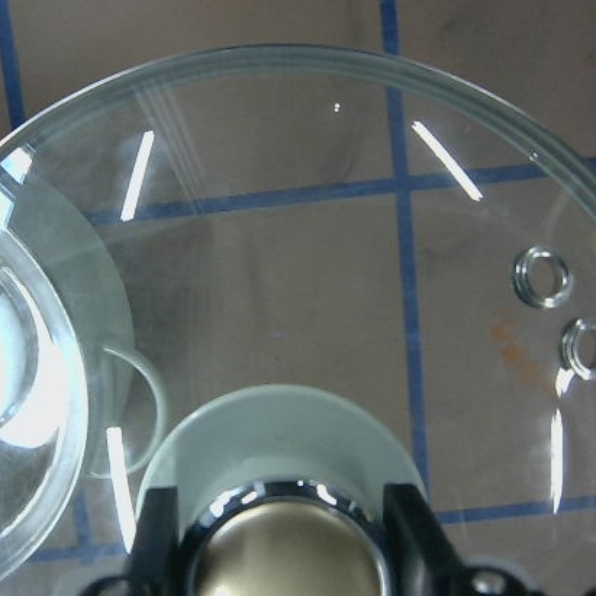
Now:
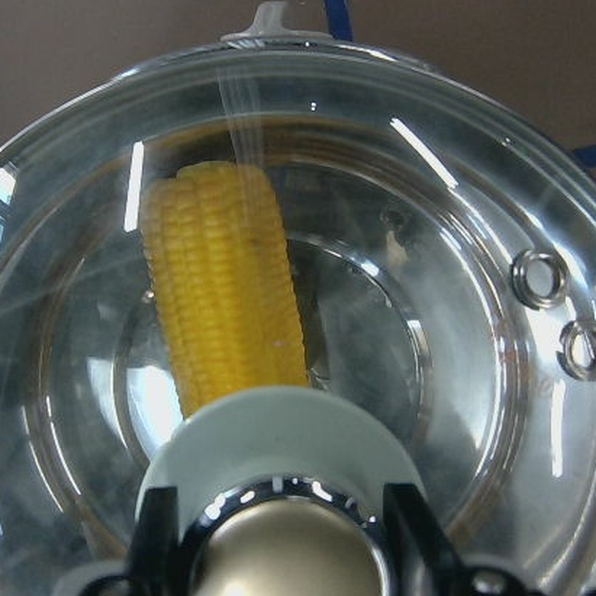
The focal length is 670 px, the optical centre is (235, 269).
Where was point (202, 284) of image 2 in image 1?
out of view
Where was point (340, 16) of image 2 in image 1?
[14, 91]
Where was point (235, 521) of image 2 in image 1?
moved
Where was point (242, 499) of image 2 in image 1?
moved
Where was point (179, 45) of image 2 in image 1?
out of view
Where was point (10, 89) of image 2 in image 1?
out of view
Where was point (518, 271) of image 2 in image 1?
moved
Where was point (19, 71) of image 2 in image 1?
out of view
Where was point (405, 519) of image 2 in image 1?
on the gripper
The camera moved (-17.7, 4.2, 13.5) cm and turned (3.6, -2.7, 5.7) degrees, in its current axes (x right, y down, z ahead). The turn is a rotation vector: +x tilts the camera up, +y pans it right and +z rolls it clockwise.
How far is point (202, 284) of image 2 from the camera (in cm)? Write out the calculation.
In image 1: out of view, so can't triangulate
Depth ≈ 22.8 cm
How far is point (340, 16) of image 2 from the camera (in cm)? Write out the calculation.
In image 1: (14, 91)
Lens distortion: small
Corrected for the turn = (14, 91) rotated by (-3.6, 2.7, -5.7) degrees = (37, 158)
Shift in x = 37 - 340 = -303 px
Pixels from centre = 37 - 235 = -198 px
Depth = (focal length × move right - pixels from centre × move ahead) / shift = (670 × (-17.7) - (-198) × 13.5) / (-303) = (-11859 - (-2673)) / (-303) = -9186 / (-303) = 30.3 cm
